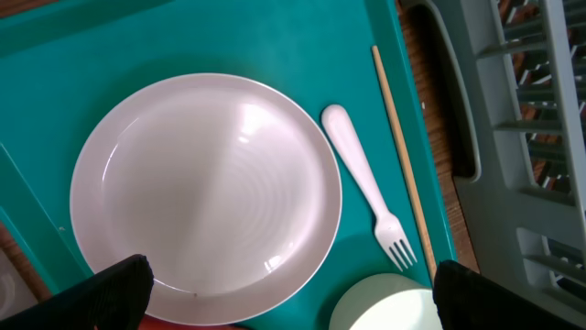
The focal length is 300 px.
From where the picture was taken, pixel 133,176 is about 210 millimeters away.
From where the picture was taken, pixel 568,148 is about 167 millimeters away.
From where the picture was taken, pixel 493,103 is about 202 millimeters away.
